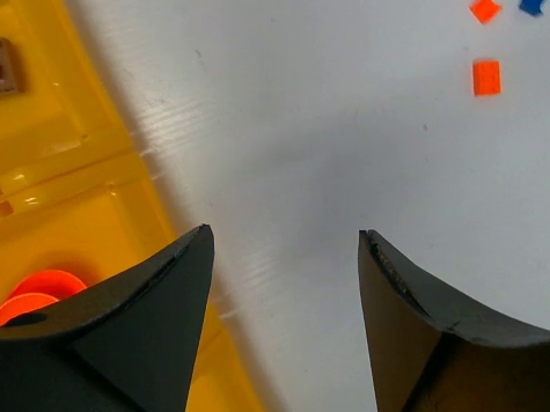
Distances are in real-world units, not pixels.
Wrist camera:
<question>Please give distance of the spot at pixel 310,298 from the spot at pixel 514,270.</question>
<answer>0.161 meters.</answer>
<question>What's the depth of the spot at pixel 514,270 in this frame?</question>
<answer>0.341 meters.</answer>
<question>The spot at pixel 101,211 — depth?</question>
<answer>0.294 meters.</answer>
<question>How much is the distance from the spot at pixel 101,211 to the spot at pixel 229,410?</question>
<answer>0.146 meters.</answer>
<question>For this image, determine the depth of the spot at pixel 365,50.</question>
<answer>0.303 meters.</answer>
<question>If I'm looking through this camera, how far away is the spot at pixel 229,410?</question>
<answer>0.280 meters.</answer>
